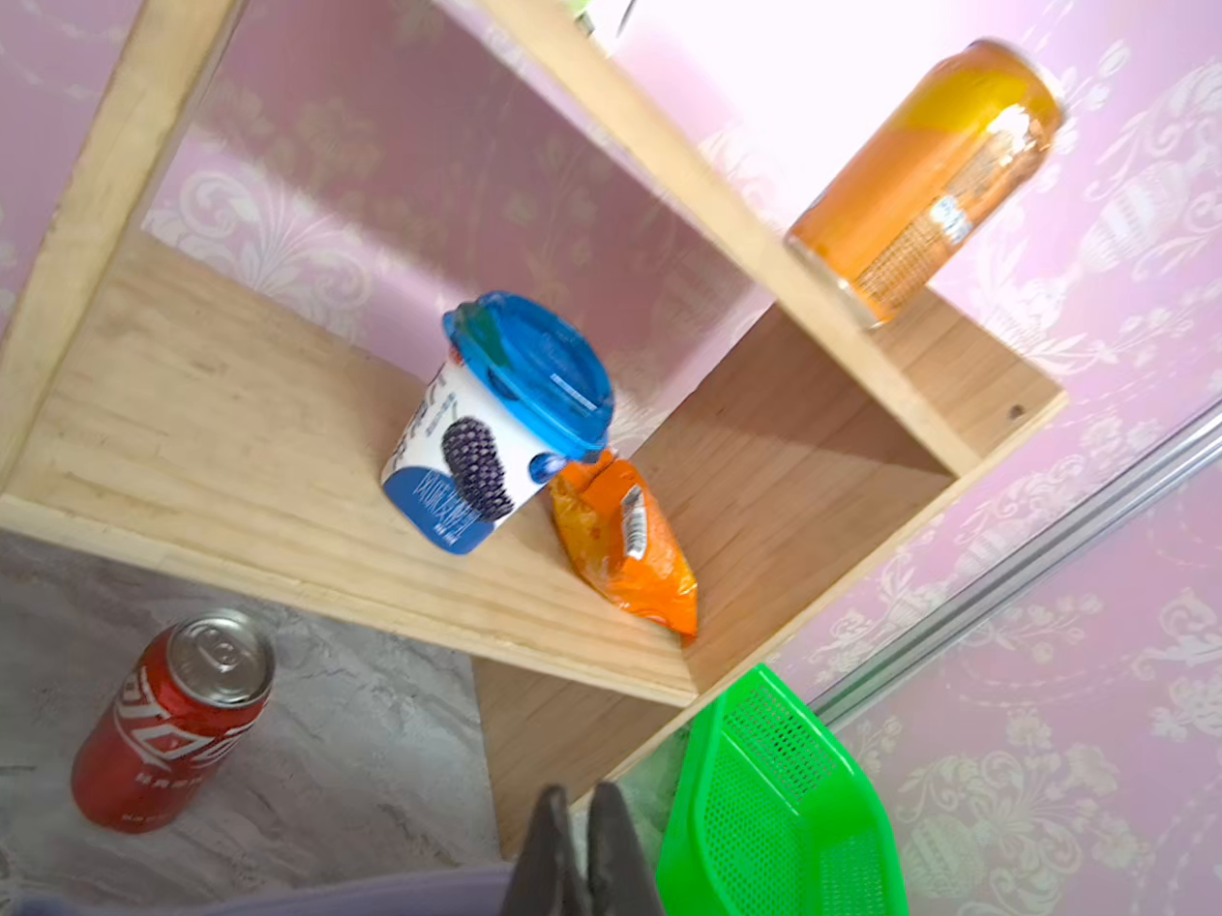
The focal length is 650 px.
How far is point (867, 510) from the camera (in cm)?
39.1
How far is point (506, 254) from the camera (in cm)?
48.1
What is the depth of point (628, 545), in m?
0.37
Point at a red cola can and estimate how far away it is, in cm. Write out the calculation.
Position in the image: (192, 699)
Edges: (122, 687), (226, 755)
Size in the image = √((226 - 122)² + (755 - 687)²) = 124 px
Real size ≈ 5.8 cm
Distance = focal length · real size / size in the image = 650 · 5.8 / 124 = 30.4 cm
